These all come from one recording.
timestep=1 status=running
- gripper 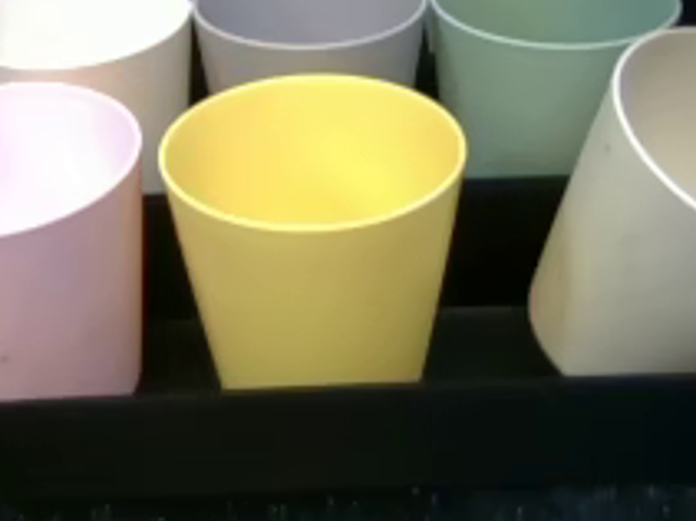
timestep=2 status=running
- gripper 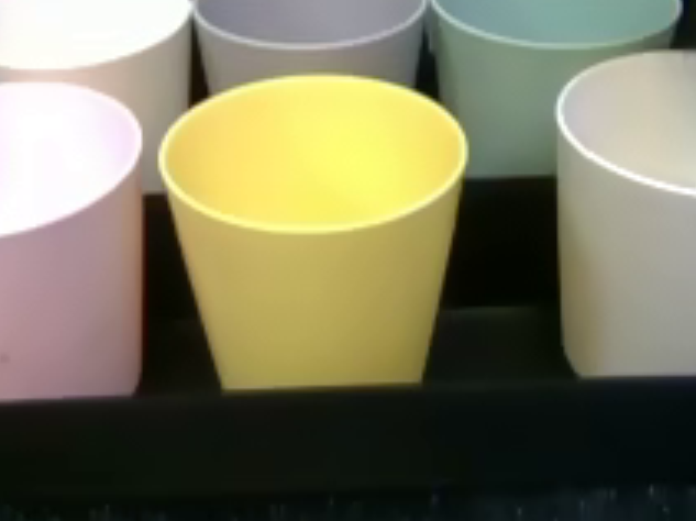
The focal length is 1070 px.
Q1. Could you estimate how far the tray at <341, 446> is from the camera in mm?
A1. 279 mm.

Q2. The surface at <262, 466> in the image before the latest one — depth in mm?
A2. Estimated at 283 mm.

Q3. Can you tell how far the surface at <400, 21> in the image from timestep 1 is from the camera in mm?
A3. I'd estimate 368 mm.

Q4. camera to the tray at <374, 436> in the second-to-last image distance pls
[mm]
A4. It's about 279 mm away.

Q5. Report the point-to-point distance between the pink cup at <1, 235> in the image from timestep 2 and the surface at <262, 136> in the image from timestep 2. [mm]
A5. Estimated: 79 mm.

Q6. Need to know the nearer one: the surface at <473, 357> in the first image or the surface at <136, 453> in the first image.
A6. the surface at <136, 453> in the first image

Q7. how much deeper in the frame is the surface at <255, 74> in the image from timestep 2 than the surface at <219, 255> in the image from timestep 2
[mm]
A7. Looks like 85 mm.

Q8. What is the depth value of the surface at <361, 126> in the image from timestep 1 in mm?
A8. It's roughly 291 mm from the lens.

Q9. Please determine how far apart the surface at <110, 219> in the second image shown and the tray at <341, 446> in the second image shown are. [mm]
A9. It comes to 83 mm.

